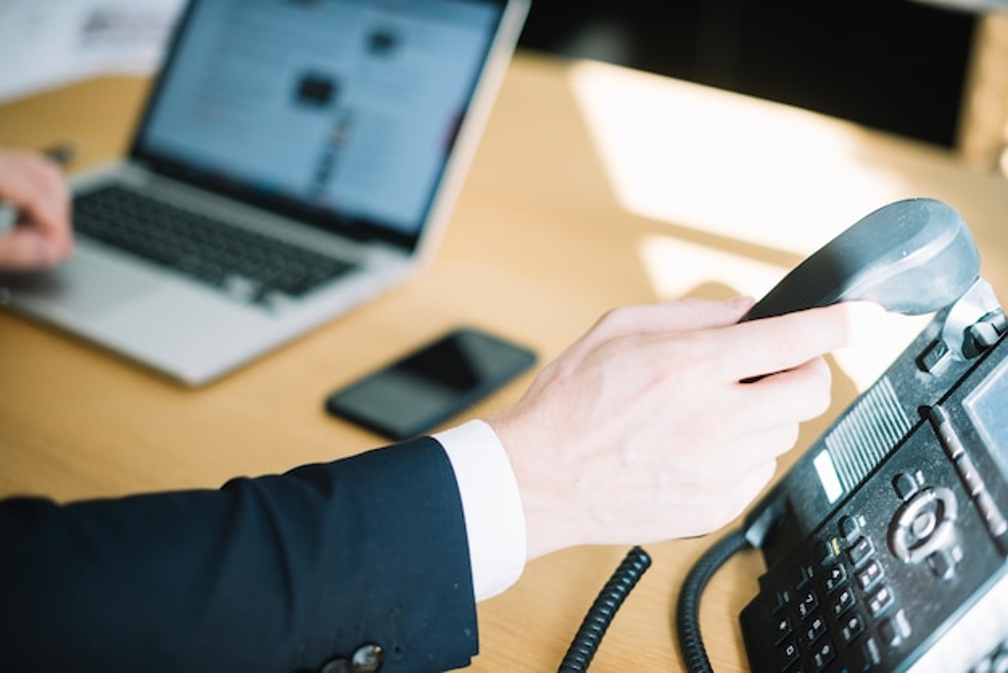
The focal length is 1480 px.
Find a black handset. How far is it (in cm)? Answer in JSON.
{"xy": [884, 263], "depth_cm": 67.2}
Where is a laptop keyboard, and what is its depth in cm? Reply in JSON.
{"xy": [203, 247], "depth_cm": 102.1}
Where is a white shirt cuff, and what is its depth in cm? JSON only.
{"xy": [488, 506], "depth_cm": 70.2}
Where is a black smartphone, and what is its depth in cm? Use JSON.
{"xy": [430, 383], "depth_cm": 89.4}
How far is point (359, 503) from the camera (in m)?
0.698
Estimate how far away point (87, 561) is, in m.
0.663
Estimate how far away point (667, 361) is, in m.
0.669
